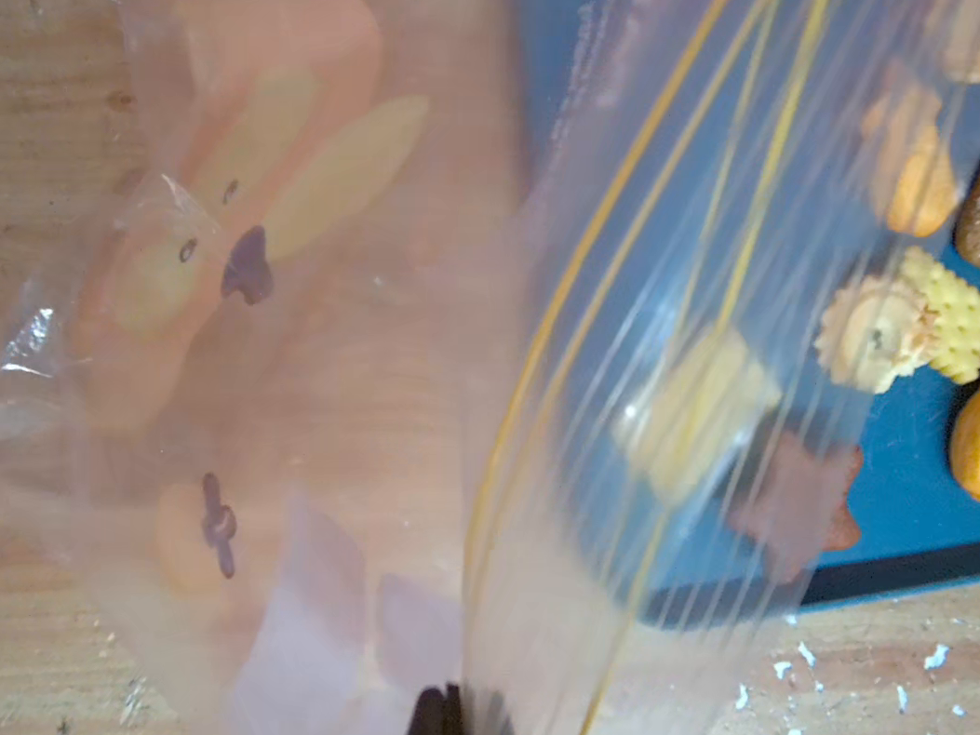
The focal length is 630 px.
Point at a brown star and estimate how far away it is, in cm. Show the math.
Pixel: (796, 554)
Edges: (770, 560), (846, 447)
Size in the image = √((846 - 770)² + (560 - 447)²) = 136 px
Real size ≈ 4.7 cm
Distance from the camera = focal length · real size / size in the image = 630 · 4.7 / 136 = 21.8 cm
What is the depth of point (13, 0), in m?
0.21
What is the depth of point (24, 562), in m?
0.19
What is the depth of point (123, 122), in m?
0.21
